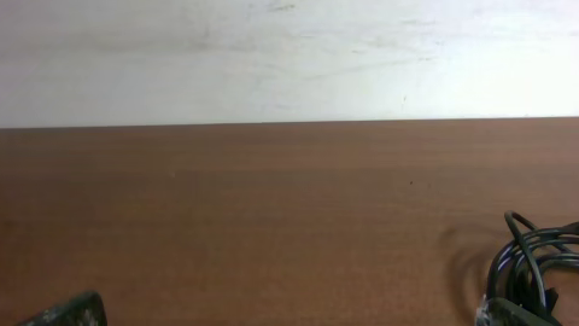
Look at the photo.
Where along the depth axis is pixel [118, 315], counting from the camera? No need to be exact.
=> Pixel [118, 315] appears at a camera distance of 31 cm.
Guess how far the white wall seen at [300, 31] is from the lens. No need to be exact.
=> The distance from the camera to the white wall seen at [300, 31] is 57 cm.
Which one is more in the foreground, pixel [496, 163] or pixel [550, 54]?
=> Pixel [496, 163] and pixel [550, 54] differ in depth, and the closer of them is pixel [496, 163].
